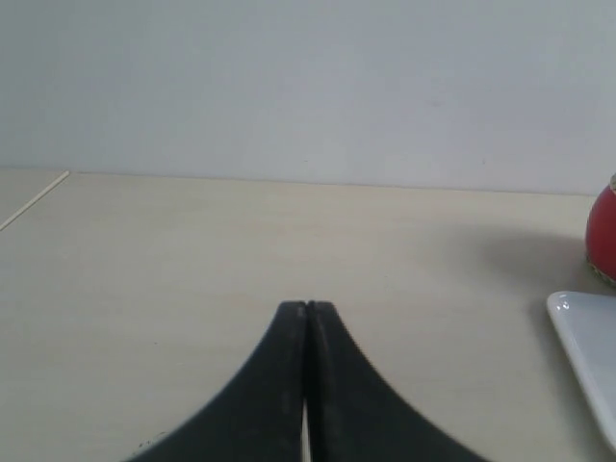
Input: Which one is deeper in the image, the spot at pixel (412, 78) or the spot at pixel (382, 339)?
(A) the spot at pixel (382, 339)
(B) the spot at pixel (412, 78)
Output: B
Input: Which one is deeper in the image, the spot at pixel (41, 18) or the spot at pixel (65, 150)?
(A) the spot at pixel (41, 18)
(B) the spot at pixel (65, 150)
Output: B
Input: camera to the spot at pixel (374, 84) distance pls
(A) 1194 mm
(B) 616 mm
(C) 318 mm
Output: B
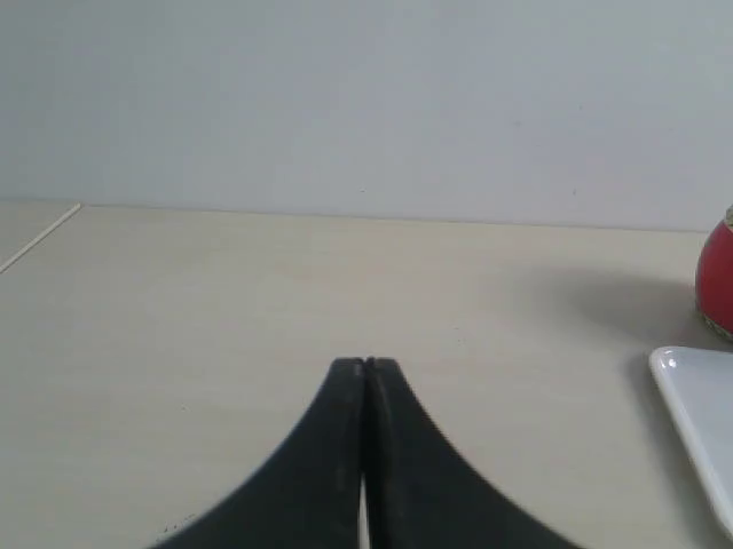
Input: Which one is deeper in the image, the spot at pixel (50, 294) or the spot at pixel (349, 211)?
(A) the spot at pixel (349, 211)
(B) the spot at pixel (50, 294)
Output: A
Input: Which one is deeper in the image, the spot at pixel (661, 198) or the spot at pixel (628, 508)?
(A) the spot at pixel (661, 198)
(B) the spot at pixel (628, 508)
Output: A
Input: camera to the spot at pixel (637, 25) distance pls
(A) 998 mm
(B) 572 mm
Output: B
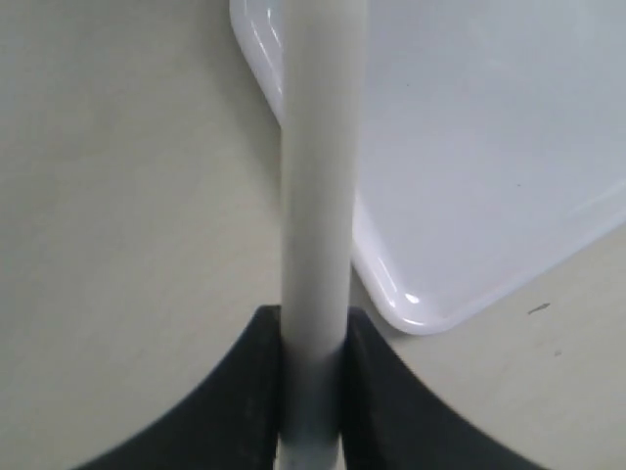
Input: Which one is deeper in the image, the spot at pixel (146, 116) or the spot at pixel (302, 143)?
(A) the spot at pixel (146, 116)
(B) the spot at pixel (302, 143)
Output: A
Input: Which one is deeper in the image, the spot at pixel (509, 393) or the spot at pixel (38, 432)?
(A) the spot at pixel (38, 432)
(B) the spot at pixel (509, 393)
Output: B
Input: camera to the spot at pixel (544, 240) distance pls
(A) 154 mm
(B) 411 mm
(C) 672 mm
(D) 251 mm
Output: D
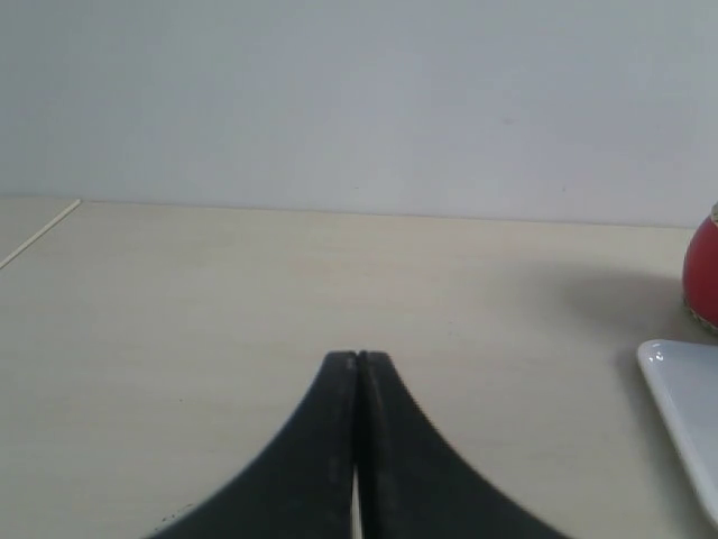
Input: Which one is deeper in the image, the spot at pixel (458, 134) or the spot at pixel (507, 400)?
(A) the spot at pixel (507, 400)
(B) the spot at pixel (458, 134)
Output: B
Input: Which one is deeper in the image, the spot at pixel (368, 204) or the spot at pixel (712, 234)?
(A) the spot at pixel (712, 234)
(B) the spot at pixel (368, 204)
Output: B
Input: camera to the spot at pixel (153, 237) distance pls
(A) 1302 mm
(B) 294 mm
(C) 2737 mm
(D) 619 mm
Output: D
